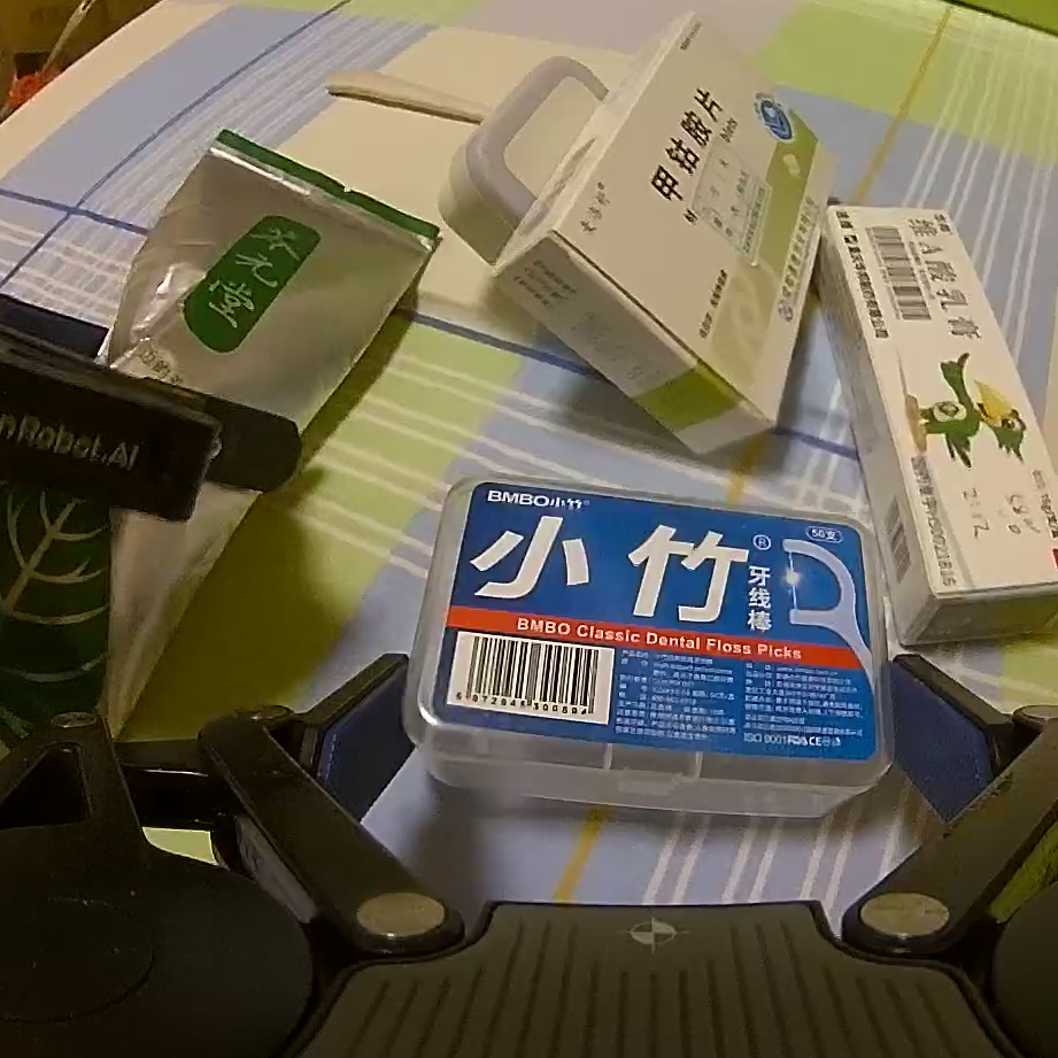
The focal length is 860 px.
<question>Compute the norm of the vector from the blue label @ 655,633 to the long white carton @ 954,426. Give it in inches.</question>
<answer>Just about 3.9 inches.</answer>
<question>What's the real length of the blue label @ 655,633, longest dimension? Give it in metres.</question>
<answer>About 0.067 metres, I think.</answer>
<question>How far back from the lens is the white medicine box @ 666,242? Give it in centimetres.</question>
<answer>Depth: 19.5 centimetres.</answer>
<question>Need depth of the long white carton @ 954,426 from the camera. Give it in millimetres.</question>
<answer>Roughly 191 millimetres.</answer>
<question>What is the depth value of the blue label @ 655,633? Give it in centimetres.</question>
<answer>The depth is 13.0 centimetres.</answer>
